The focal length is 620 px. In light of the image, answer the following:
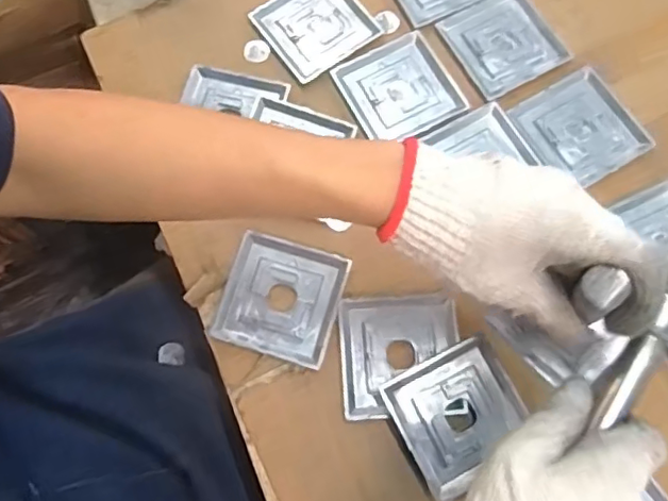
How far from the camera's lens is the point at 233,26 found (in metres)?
0.56

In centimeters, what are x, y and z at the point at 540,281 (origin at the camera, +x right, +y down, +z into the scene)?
(11.5, 1.7, 35.1)

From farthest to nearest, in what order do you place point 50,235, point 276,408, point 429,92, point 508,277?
1. point 50,235
2. point 429,92
3. point 276,408
4. point 508,277

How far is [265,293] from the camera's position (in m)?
0.50

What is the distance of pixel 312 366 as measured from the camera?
0.48 metres

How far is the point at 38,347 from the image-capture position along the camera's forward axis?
1.651 ft

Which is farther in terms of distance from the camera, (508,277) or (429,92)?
(429,92)

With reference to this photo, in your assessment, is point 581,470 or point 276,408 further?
point 276,408

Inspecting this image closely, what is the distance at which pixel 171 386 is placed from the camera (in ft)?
1.67

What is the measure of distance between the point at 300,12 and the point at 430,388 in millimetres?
351

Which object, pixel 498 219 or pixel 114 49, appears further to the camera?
pixel 114 49

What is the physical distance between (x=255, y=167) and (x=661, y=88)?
398 millimetres

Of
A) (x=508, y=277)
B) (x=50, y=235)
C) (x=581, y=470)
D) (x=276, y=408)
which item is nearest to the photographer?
(x=581, y=470)

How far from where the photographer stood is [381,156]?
0.35 meters

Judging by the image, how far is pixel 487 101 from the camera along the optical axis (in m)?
0.54

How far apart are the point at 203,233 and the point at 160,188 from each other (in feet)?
0.57

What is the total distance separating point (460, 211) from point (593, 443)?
0.451 feet

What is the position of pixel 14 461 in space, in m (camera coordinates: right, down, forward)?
(-0.214, 0.140, 0.418)

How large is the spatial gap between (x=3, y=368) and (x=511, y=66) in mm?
492

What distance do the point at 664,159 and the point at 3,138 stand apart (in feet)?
1.62

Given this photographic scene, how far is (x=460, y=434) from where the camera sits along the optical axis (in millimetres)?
461

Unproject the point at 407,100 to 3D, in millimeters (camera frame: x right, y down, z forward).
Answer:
(64, -132, 541)

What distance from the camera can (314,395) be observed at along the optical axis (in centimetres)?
47.3
